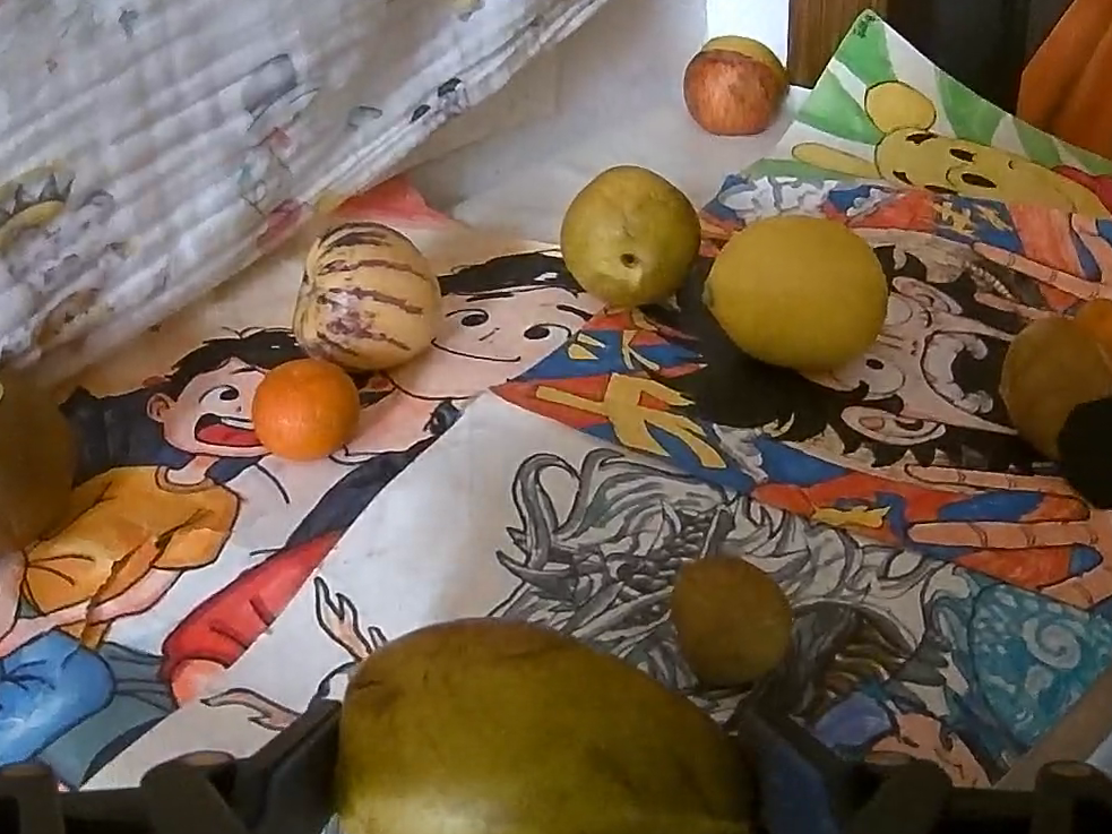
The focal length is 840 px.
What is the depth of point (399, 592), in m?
0.208
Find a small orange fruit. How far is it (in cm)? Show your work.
Position in the image: (309, 407)
Edge pixels: (253, 420), (359, 399)
Size in pixels = sqrt((359 - 253)^2 + (420 - 399)^2) = 108 px
Real size ≈ 3.3 cm
Depth = focal length * real size / size in pixels = 840 * 3.3 / 108 = 25.7 cm
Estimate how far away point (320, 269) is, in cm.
26.6
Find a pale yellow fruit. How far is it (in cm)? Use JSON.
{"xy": [799, 294], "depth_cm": 26.1}
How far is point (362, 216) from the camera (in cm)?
36.2
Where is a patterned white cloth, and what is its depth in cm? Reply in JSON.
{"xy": [7, 34], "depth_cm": 17.4}
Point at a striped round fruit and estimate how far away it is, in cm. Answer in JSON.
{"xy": [365, 310], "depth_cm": 26.6}
